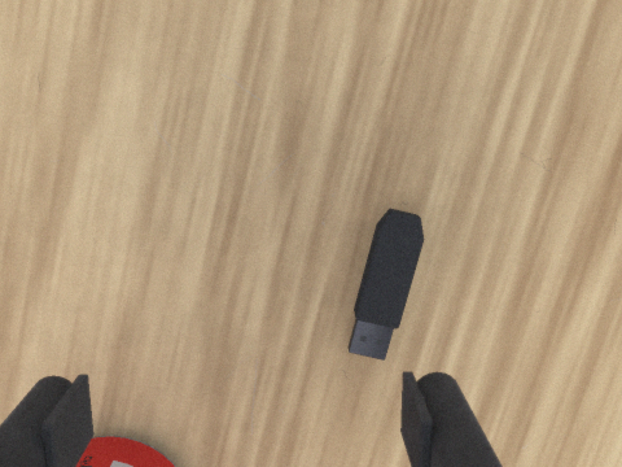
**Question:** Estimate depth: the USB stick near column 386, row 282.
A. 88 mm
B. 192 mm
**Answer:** B. 192 mm

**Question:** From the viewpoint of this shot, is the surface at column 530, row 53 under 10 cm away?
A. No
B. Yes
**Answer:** A. No

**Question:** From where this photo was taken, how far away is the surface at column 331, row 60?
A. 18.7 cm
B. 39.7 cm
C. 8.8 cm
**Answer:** A. 18.7 cm

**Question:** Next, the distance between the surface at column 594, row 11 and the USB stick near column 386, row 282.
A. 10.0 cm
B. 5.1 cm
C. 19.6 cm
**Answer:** A. 10.0 cm

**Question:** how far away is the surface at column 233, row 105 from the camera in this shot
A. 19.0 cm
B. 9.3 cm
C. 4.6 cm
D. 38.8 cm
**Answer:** A. 19.0 cm

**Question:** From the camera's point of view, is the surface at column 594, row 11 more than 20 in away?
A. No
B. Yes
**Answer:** A. No

